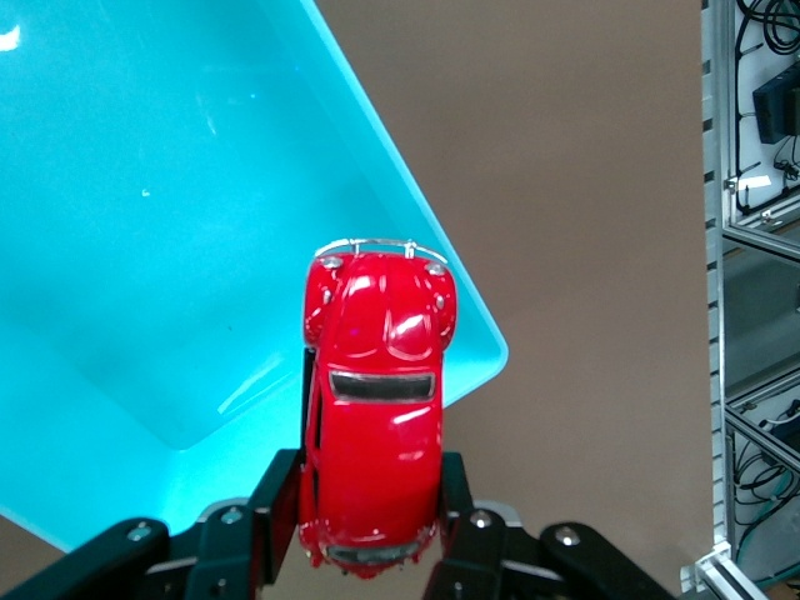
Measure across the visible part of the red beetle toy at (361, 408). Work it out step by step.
Actual size ~ 3.8 cm
Edges: (304, 407), (443, 411)
Size in pixels = sqrt((443 - 304)**2 + (411 - 407)**2) = 139 px
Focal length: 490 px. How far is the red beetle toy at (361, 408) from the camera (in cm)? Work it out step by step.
Distance = focal length * actual size / size in pixels = 490 * 3.8 / 139 = 13.4 cm
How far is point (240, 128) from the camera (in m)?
0.269
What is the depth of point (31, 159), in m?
0.253
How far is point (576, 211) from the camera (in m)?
0.343
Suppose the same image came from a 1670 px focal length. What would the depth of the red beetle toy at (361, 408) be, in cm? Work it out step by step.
Distance = focal length * actual size / size in pixels = 1670 * 3.8 / 139 = 45.7 cm
